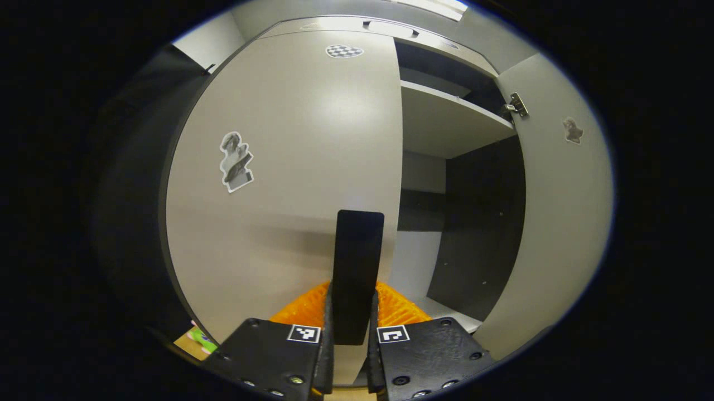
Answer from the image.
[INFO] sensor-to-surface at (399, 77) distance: 13.7 cm.
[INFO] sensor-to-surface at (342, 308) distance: 10.3 cm.
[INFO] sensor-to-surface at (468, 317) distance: 24.4 cm.
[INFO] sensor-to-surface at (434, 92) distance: 16.9 cm.
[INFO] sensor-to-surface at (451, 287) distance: 35.1 cm.
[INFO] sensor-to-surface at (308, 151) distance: 12.6 cm.
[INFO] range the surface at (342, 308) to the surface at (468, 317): 34.5 cm.
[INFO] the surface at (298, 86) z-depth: 12.3 cm.
